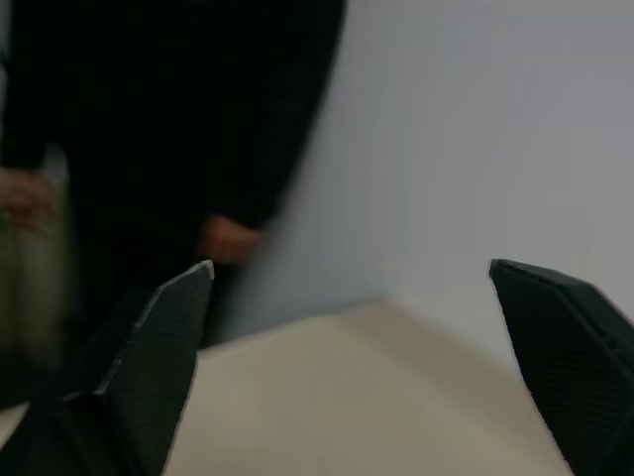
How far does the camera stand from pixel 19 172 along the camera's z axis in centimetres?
85.0

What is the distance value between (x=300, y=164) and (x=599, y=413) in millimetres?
848

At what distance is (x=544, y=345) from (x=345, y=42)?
0.84 metres

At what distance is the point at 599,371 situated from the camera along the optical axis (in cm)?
6.3

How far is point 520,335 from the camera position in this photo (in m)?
0.09

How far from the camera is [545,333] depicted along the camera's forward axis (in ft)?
0.26

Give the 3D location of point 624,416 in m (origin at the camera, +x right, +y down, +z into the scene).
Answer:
(0.047, 0.027, 0.059)

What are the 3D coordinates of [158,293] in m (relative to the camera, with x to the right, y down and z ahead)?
(-0.030, 0.010, 0.074)

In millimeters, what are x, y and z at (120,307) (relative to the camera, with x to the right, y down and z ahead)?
(-36, 12, 71)

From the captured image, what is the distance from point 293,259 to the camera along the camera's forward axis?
91.2 centimetres

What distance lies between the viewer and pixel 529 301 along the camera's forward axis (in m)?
0.08

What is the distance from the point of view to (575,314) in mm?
69

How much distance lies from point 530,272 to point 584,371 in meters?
0.02

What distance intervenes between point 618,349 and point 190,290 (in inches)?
3.26

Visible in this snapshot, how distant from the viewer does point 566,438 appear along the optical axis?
72 mm

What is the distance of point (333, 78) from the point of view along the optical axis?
0.82 meters
